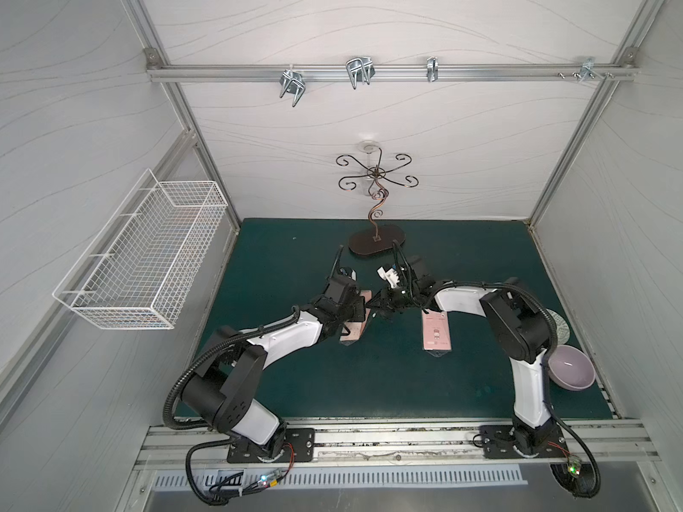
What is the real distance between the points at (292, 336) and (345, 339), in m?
0.356
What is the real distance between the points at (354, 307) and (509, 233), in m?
0.738
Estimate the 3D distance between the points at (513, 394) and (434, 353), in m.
0.272
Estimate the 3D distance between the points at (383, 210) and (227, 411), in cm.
76.2
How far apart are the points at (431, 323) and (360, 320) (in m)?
0.253
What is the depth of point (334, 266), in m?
0.720
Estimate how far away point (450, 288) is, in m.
0.710
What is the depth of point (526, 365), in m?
0.564
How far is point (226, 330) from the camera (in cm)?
48.8
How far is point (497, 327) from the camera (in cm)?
55.9
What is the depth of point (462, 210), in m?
1.233
